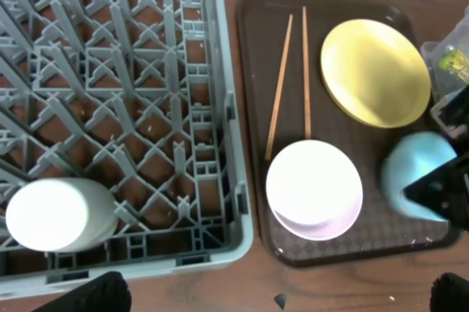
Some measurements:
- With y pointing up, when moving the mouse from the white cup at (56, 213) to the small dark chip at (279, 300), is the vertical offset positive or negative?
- negative
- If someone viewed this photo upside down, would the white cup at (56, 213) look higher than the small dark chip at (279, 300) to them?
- no
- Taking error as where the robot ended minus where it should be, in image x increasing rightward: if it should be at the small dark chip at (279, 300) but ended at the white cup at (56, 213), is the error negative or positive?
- negative
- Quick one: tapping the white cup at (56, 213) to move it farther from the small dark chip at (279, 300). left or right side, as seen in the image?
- right
